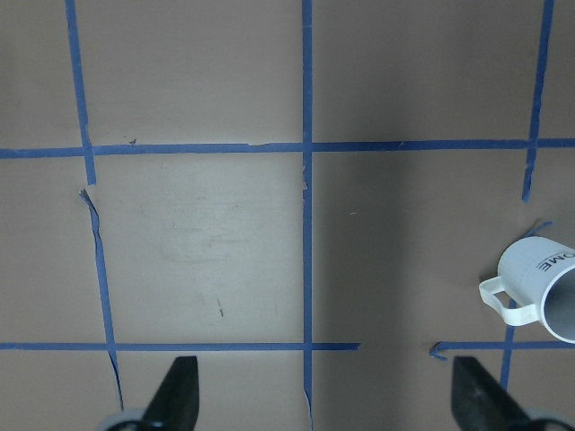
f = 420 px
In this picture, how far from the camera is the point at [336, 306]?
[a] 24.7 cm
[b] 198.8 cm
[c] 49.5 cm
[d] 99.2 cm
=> [c] 49.5 cm
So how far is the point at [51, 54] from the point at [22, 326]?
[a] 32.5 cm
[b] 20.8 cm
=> [a] 32.5 cm
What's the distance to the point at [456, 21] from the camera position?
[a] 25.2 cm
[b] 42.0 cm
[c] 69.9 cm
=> [b] 42.0 cm
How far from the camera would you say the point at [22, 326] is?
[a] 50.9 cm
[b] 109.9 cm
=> [a] 50.9 cm
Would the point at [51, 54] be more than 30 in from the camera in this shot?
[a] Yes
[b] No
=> [b] No
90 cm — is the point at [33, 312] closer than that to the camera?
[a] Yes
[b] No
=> [a] Yes
